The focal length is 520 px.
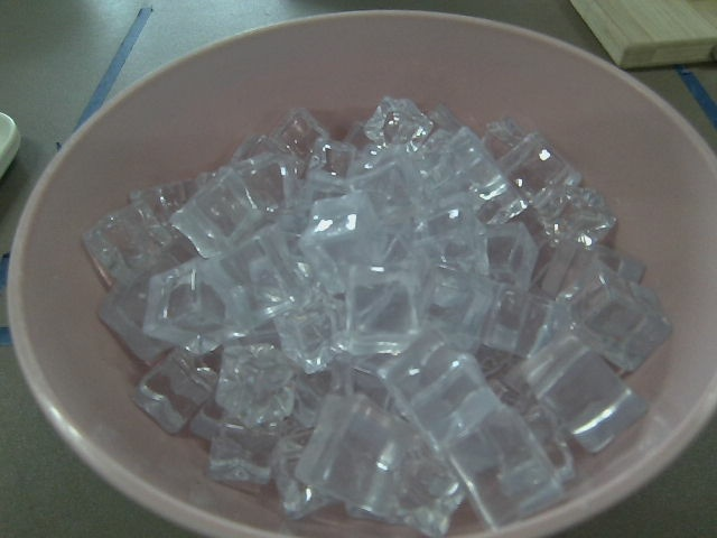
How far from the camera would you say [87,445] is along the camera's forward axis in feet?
0.346

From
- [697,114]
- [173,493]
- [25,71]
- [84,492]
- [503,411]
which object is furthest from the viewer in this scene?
[25,71]

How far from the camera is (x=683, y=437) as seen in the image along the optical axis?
10.3 cm

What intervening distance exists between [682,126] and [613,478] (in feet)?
0.377

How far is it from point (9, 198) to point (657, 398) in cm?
33.2

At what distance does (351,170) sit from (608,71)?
9.9 centimetres

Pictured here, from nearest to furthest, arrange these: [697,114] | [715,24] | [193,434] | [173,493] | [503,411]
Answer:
[173,493]
[503,411]
[193,434]
[697,114]
[715,24]

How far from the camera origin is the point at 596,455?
13.1 cm

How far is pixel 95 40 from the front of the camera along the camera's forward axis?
413 millimetres

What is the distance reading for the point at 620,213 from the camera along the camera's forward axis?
188 mm

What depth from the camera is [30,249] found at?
144 millimetres

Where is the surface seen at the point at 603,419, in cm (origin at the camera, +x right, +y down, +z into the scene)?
(6.3, 3.8, 13.4)

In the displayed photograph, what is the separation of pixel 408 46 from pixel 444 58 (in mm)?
16

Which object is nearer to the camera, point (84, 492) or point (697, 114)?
point (84, 492)

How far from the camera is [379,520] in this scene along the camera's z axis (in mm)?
135

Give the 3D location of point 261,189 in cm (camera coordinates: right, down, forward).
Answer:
(-3.7, -3.1, 19.8)

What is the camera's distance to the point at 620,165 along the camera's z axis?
18.6 cm

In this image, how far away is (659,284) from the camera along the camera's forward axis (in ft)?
0.539

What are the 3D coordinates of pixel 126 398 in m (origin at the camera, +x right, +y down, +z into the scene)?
(-0.068, 0.037, 0.151)

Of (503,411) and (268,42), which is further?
(268,42)

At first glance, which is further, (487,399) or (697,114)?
(697,114)

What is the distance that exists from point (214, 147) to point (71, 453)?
13.4 cm

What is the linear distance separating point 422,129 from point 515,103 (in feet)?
0.127
